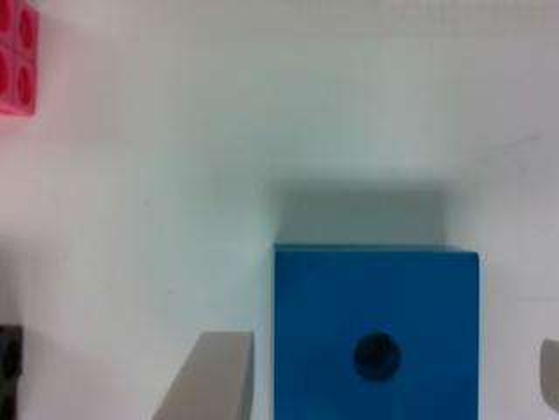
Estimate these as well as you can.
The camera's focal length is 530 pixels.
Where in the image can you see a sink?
can't see any sink

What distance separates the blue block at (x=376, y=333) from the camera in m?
0.177

